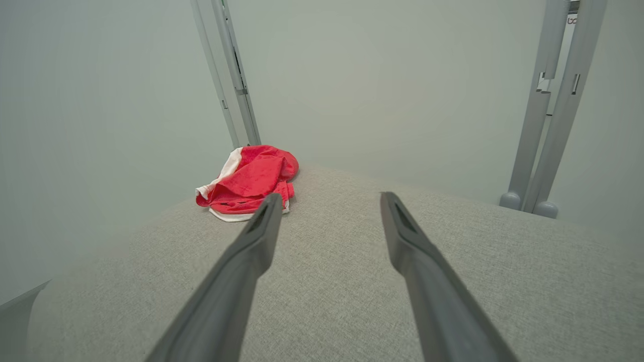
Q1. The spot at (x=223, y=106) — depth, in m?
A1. About 1.040 metres from the camera.

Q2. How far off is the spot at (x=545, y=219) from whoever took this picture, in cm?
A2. About 30.0 centimetres from the camera.

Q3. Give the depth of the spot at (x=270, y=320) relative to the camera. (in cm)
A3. It's about 22.3 centimetres away.

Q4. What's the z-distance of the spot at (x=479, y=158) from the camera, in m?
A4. Around 0.589 metres.

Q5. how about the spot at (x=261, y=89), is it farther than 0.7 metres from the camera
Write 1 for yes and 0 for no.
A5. 1

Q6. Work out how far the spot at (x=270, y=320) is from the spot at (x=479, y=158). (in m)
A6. 0.589 metres or so.

